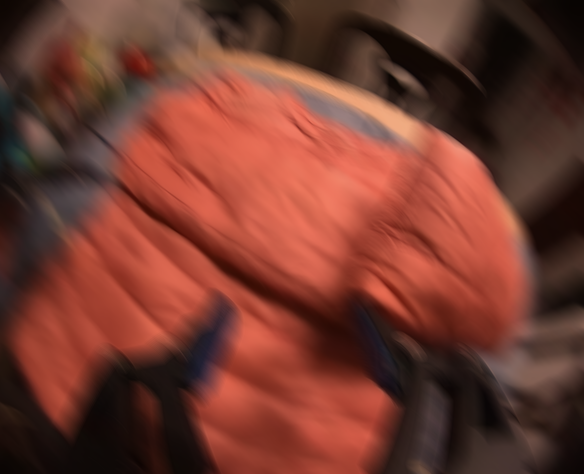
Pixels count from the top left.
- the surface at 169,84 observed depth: 34.3 cm
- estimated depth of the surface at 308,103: 32.7 cm
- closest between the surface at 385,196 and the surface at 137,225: the surface at 137,225
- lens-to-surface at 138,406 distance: 4.8 cm
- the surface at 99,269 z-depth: 16.8 cm
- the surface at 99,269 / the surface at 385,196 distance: 32.4 cm
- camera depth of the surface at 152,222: 19.4 cm
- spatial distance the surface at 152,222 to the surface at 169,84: 37.8 cm
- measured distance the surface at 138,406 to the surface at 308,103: 41.4 cm
